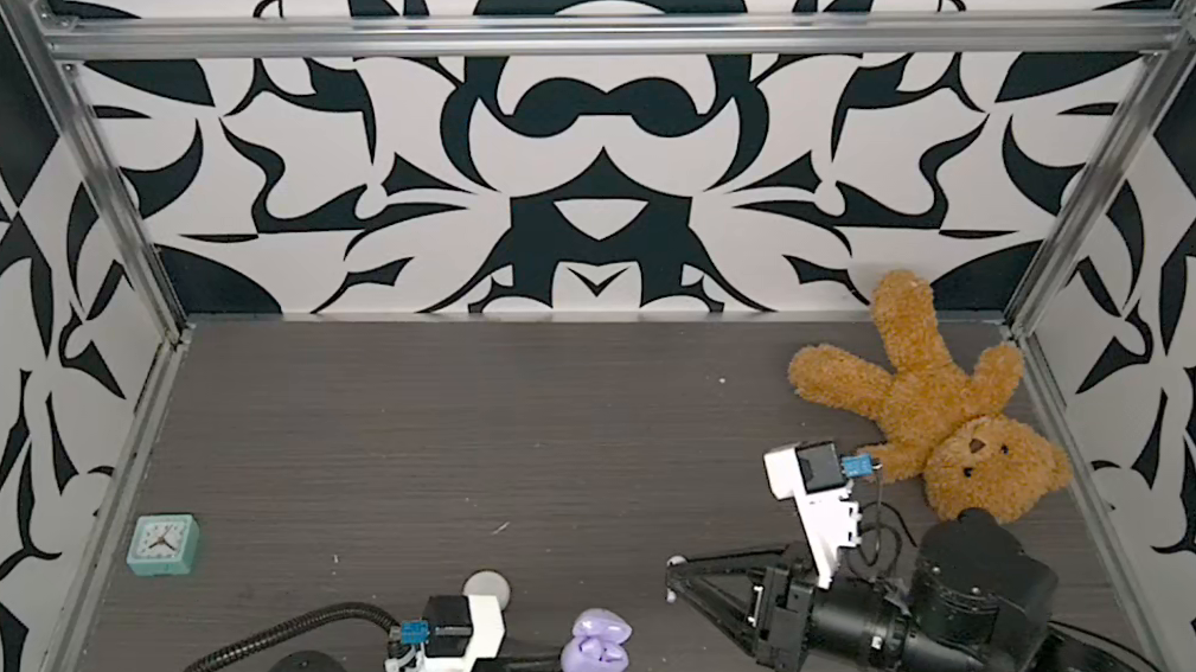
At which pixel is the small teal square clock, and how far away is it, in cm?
(167, 543), 99.0 cm
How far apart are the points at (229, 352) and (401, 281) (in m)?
0.259
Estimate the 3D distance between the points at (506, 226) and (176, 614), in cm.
61.4
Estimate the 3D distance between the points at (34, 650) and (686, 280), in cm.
90.9
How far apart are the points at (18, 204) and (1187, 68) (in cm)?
125.9
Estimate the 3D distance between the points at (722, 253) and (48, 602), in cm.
92.7
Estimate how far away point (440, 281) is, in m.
1.241
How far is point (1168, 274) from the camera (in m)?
1.013
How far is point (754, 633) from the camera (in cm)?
58.0
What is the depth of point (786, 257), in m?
1.232
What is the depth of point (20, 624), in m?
0.947
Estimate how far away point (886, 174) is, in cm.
112.8
